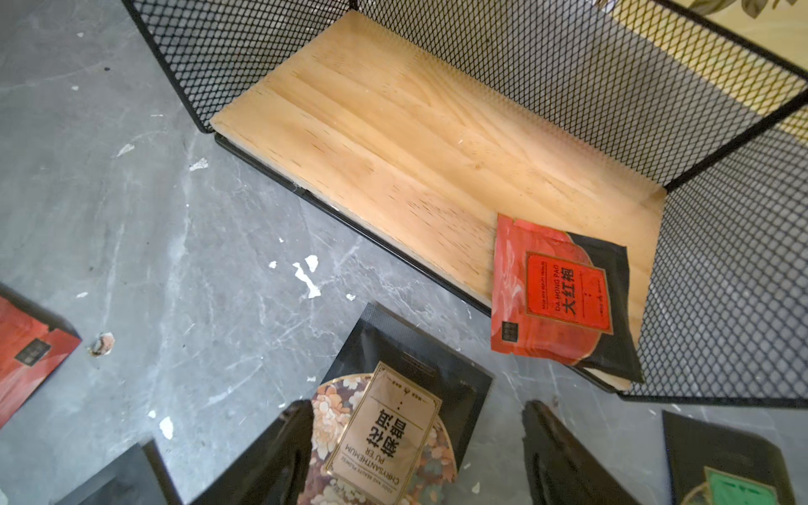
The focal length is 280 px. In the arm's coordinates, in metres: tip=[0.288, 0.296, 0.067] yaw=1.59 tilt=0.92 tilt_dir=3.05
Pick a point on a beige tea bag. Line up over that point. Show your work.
Beige tea bag: pixel (385, 438)
Spot straight below the gripper: (401, 411)
Error right in the picture ≈ -0.007 m
Error up in the picture ≈ -0.010 m
Picture right, in the arm's axes = (cos(yaw), sin(yaw)) = (cos(1.59), sin(1.59)) = (-0.019, 1.000)
Picture up, in the arm's axes = (-sin(yaw), cos(yaw)) = (-1.000, -0.019)
Move = error right * picture right + error up * picture up = -0.007 * (-0.019, 1.000) + (-0.010) * (-1.000, -0.019) = (0.010, -0.007) m
New position = tip + move = (0.288, 0.296) + (0.010, -0.007) = (0.298, 0.289) m
Length of the move = sqrt(0.010^2 + (-0.007)^2) = 0.012 m
Lined up to begin with (within 0.02 m)? 0.012 < 0.02, so yes
